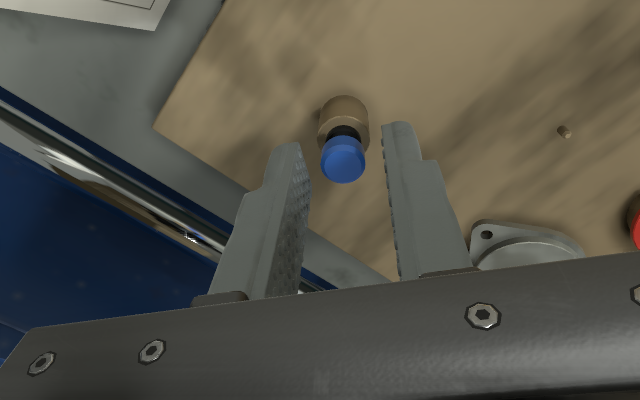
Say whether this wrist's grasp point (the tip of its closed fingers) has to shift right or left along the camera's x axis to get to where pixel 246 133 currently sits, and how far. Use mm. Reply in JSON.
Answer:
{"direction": "left", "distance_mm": 42}

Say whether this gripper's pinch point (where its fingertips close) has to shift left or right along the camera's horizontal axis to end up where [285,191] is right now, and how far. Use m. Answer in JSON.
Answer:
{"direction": "left", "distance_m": 0.019}

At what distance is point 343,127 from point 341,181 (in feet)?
0.071

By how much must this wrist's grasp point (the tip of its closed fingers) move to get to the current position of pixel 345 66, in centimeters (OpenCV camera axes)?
(0.1, -3.8, 1.8)

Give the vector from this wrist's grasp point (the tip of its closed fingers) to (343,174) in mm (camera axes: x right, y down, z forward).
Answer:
(-1, 7, -2)

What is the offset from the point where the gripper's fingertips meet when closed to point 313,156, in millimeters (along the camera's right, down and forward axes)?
(-12, -4, 42)

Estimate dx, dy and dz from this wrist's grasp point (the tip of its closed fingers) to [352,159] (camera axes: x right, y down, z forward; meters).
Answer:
(0.002, 0.002, -0.006)

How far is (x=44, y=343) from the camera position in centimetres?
7.4

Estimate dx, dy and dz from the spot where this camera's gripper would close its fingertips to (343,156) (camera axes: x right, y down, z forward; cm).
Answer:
(-0.1, 0.1, -0.6)

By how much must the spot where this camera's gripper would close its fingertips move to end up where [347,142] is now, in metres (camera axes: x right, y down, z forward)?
(0.001, -0.004, -0.006)

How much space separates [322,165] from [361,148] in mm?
15

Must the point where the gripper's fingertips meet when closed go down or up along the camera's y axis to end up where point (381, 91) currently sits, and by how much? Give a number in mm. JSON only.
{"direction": "up", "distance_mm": 30}

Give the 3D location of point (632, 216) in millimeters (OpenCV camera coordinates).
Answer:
(148, 8, 198)

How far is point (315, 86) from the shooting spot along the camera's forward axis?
17.5cm

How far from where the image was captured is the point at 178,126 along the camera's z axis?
0.189m

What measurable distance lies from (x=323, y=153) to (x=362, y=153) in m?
0.014

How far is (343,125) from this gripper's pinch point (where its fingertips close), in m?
0.015

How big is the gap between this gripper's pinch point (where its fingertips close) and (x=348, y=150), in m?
0.008

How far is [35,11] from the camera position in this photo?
130mm

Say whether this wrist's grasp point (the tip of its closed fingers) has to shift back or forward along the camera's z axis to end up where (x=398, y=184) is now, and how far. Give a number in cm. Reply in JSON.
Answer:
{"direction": "back", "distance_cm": 4.0}
